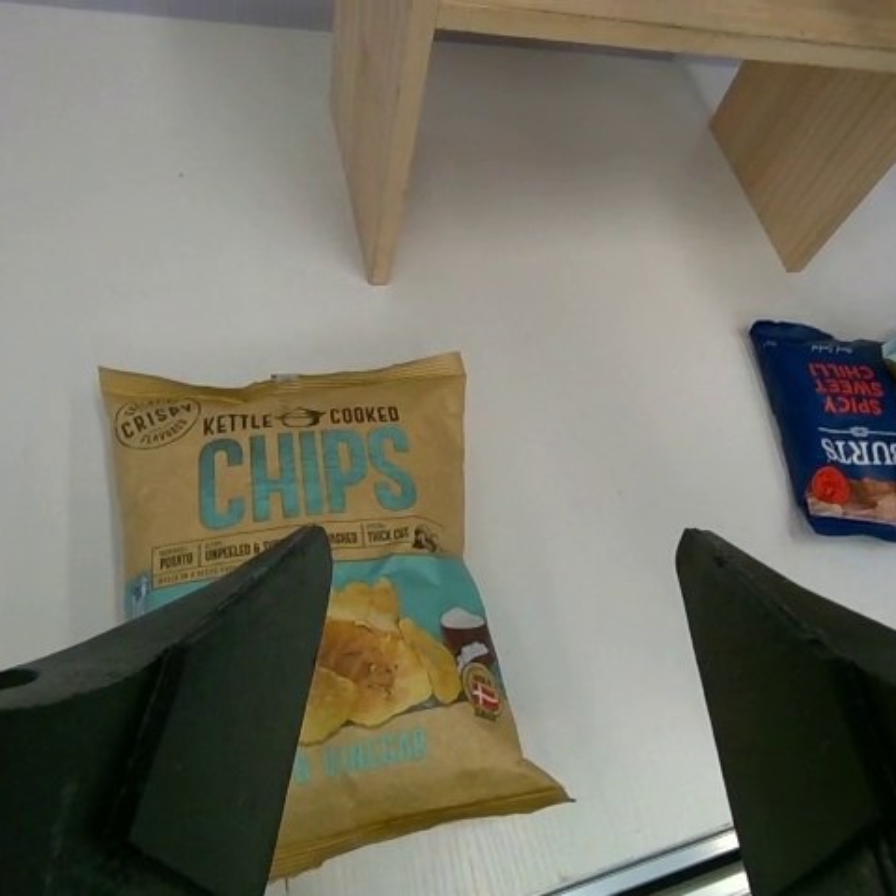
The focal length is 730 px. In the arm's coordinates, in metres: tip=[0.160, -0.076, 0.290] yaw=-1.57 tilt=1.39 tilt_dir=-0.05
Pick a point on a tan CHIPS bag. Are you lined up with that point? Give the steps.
Tan CHIPS bag: pixel (411, 747)
Where the gripper would land, going straight down: (394, 723)
Gap right in the image: about 0.009 m
Gap up in the image: about -0.009 m
Image right, in the arm's axes = (cos(yaw), sin(yaw)) = (cos(-1.57), sin(-1.57)) = (0.001, -1.000)
Image up, in the arm's axes = (-sin(yaw), cos(yaw)) = (1.000, 0.001)
Move = gap right * image right + gap up * image up = 0.009 * (0.001, -1.000) + (-0.009) * (1.000, 0.001) = (-0.009, -0.009) m
Target = tip + move = (0.160, -0.076) + (-0.009, -0.009) = (0.151, -0.085) m
Length of the move = sqrt((-0.009)^2 + (-0.009)^2) = 0.013 m
Lined up (within 0.02 m)? 0.013 < 0.02, so yes
